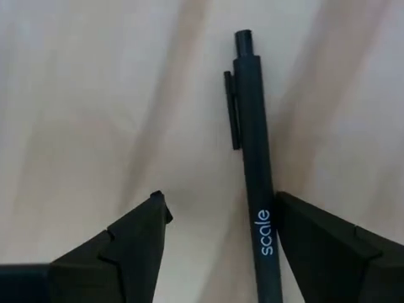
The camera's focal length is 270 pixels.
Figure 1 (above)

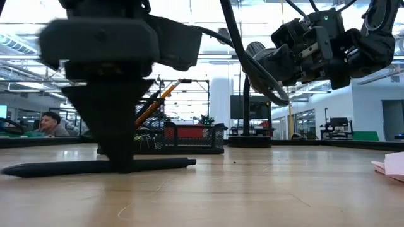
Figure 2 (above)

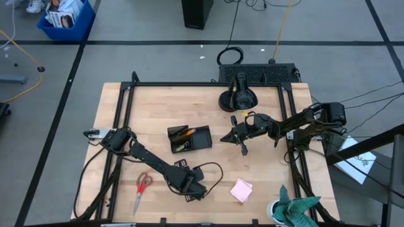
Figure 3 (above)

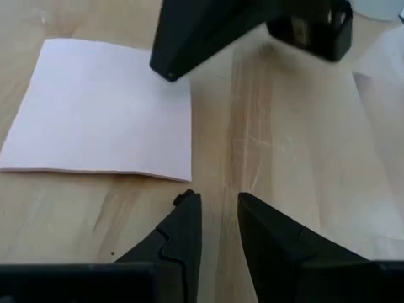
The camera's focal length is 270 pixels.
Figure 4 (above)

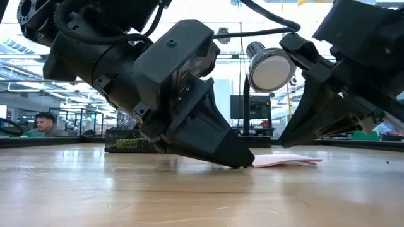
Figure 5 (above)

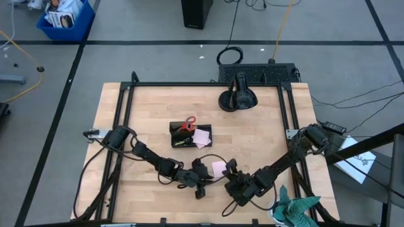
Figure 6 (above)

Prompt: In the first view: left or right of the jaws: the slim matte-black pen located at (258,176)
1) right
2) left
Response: 1)

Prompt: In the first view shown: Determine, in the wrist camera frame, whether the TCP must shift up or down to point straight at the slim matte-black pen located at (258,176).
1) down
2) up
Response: 2)

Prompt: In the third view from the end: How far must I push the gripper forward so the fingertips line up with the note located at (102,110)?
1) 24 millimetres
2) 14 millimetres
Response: 1)

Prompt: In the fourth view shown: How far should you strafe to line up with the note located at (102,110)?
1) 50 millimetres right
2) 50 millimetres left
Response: 2)

